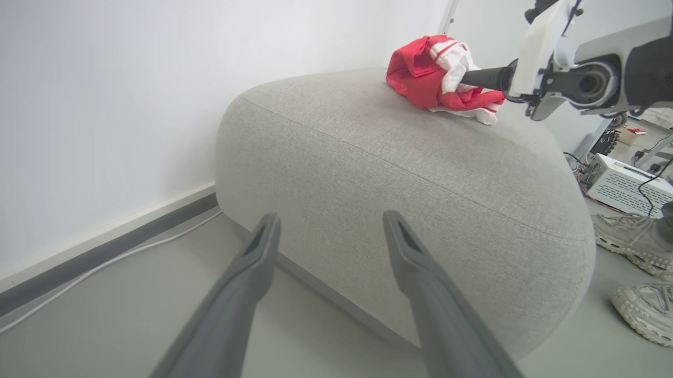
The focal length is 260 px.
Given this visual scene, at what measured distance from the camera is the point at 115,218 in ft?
1.569

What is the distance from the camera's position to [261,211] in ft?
1.336

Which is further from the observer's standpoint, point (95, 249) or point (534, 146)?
point (95, 249)

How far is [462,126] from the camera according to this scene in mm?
362

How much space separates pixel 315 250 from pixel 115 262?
1.347ft

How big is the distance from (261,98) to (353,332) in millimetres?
438

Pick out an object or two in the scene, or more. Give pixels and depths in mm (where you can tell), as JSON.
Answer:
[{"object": "white cord", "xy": [106, 263]}, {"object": "white perforated box", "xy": [625, 186], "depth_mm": 986}]

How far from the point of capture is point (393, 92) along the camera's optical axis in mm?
440

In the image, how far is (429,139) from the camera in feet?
1.060

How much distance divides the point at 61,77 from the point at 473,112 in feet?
1.902

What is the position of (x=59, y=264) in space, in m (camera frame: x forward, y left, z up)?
(0.422, 0.494, -0.114)

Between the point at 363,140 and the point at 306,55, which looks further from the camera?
the point at 306,55

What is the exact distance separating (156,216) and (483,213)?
61.4cm

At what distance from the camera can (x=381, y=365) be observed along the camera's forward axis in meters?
0.439

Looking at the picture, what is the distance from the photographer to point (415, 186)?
28.7 centimetres

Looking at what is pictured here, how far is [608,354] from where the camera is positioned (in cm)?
51.8

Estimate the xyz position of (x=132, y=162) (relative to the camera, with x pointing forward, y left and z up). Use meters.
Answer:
(0.455, 0.378, 0.069)
